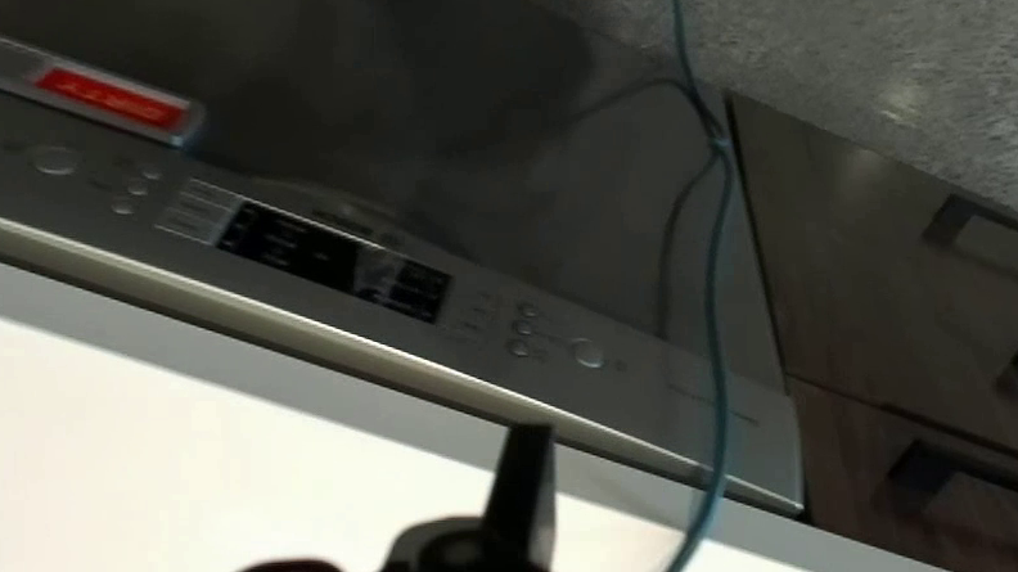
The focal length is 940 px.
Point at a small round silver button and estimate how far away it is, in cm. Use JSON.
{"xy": [52, 158], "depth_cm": 49.4}
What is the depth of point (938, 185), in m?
1.199
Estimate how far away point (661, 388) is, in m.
0.564
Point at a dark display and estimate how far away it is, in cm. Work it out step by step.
Pixel: (269, 235)
Edges: (230, 223), (443, 299)
Size in pixels = √((443 - 230)² + (299 - 223)²) = 226 px
Real size ≈ 12.0 cm
Distance from the camera = focal length × real size / size in pixels = 940 × 12.0 / 226 = 49.9 cm
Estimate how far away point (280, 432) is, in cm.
47.1
